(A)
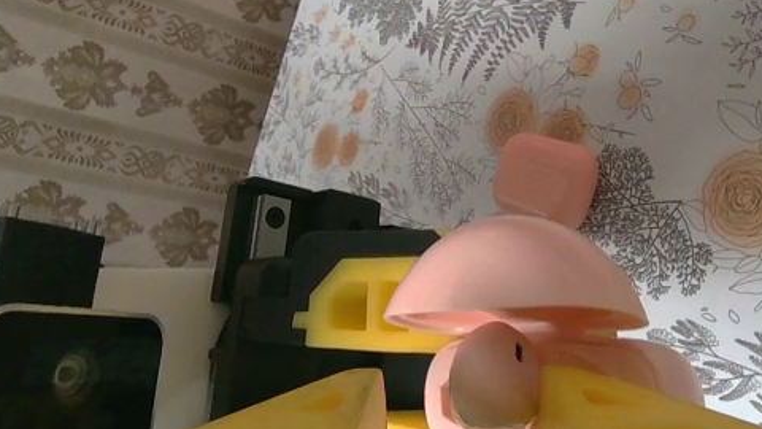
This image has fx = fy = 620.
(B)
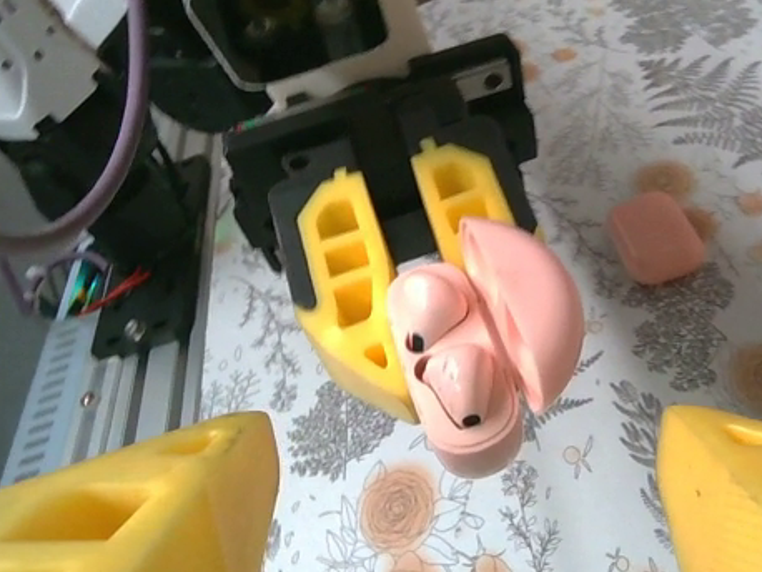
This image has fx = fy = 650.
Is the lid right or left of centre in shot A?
right
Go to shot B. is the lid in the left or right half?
right
